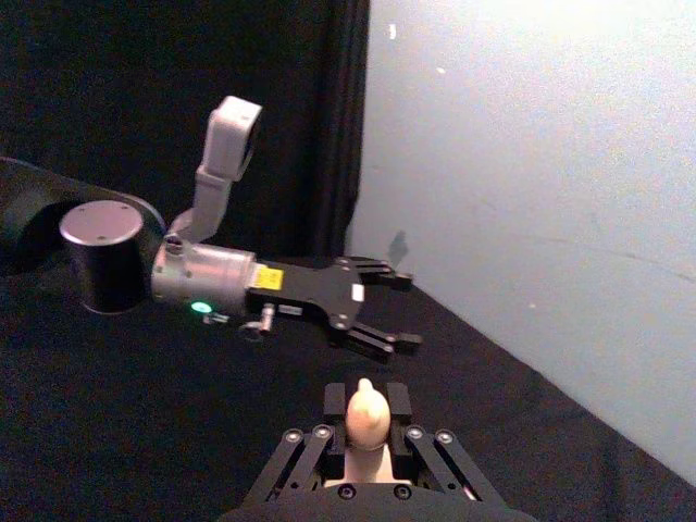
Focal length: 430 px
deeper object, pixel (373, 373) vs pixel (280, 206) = pixel (280, 206)
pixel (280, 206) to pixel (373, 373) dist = 59.7 centimetres
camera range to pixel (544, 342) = 53.7 centimetres
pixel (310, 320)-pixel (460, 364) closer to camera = pixel (310, 320)
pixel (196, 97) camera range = 86.4 centimetres
